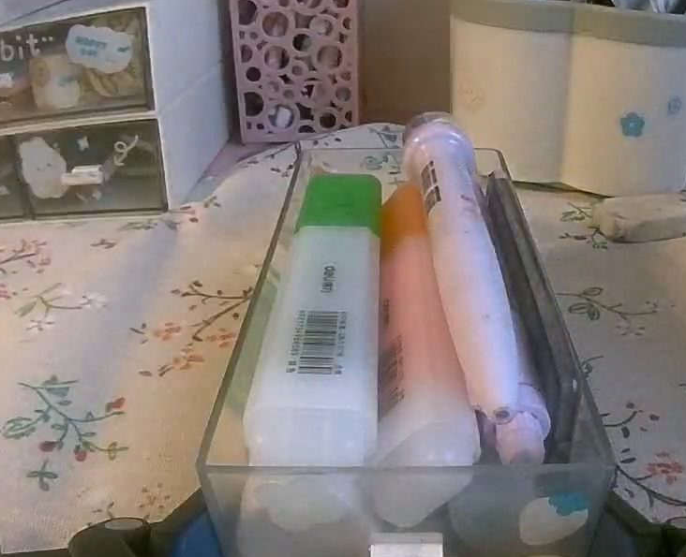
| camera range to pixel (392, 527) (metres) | 0.114 |
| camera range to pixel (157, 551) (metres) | 0.093 |
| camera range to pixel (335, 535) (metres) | 0.116 |
